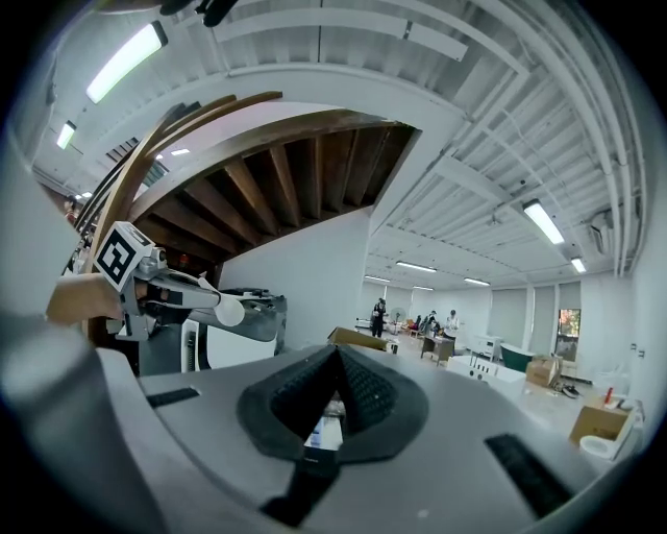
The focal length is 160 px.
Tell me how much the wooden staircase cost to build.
I can't tell the staircase's cost from a photo.
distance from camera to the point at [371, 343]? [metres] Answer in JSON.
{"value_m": 1.4}
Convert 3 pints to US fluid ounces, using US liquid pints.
48 US fluid ounces
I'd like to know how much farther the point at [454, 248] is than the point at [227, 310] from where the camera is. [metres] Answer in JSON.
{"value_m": 2.6}
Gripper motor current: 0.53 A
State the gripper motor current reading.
0.53 A
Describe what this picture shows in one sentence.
A fisheye view from a gripper with dark jaws shows a bright white room with a curved wooden staircase overhead, cardboard boxes, desks and a few people in the background.
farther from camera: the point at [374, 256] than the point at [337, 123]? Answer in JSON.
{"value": true}
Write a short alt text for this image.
Fisheye gripper view of a white-walled workspace beneath a curved wooden staircase.
